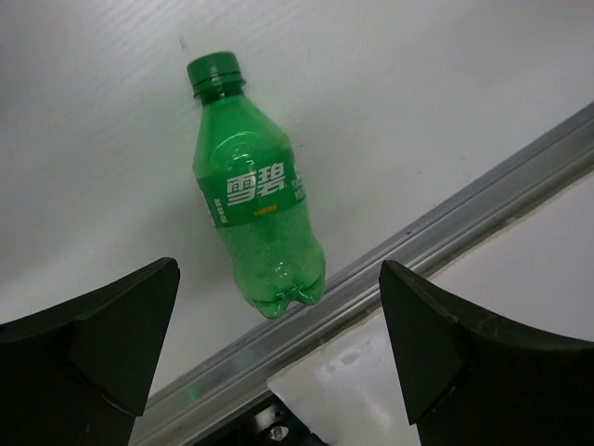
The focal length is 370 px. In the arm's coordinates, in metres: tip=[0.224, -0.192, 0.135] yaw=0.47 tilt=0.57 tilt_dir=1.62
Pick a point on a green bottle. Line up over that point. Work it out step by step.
Green bottle: at (246, 174)
Where the gripper would land: (252, 215)
Offset right in the image ≈ -0.002 m
Offset up in the image ≈ 0.023 m
Image right, in the arm's axes = (cos(yaw), sin(yaw)) = (cos(0.47), sin(0.47)) = (0.892, 0.453)
Image up, in the arm's axes = (-sin(yaw), cos(yaw)) = (-0.453, 0.892)
Move = offset right × image right + offset up × image up = -0.002 × (0.892, 0.453) + 0.023 × (-0.453, 0.892) = (-0.012, 0.020) m
Target = tip + move = (0.224, -0.192) + (-0.012, 0.020) = (0.212, -0.172) m
Length of the move = √((-0.012)² + 0.020²) = 0.023 m
Already lined up (within 0.02 m)? 0.023 ≥ 0.02, so no
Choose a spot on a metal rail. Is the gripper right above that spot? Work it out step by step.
Metal rail: at (227, 385)
Where the gripper would land: (252, 215)
Offset right in the image ≈ -0.019 m
Offset up in the image ≈ -0.191 m
Image right, in the arm's axes = (cos(yaw), sin(yaw)) = (cos(0.47), sin(0.47)) = (0.892, 0.453)
Image up, in the arm's axes = (-sin(yaw), cos(yaw)) = (-0.453, 0.892)
Move = offset right × image right + offset up × image up = -0.019 × (0.892, 0.453) + (-0.191) × (-0.453, 0.892) = (0.070, -0.179) m
Target = tip + move = (0.224, -0.192) + (0.070, -0.179) = (0.294, -0.371) m
Length of the move = √(0.070² + (-0.179)²) = 0.192 m
Lined up (within 0.02 m)? 0.192 ≥ 0.02, so no
